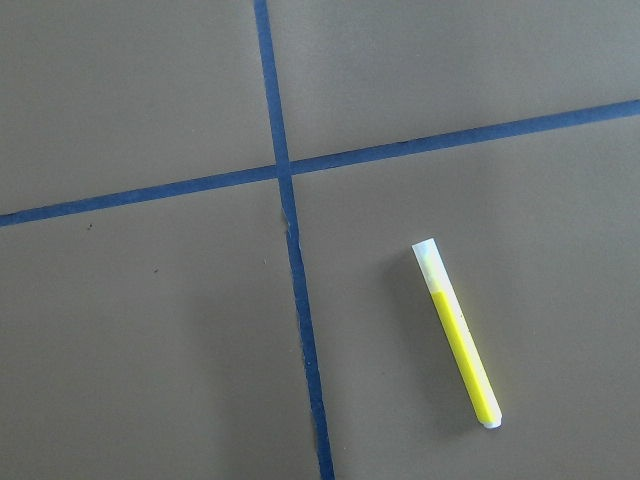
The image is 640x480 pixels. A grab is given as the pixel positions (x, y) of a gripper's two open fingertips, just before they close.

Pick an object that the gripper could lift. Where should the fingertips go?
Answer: [[430, 340], [484, 322]]

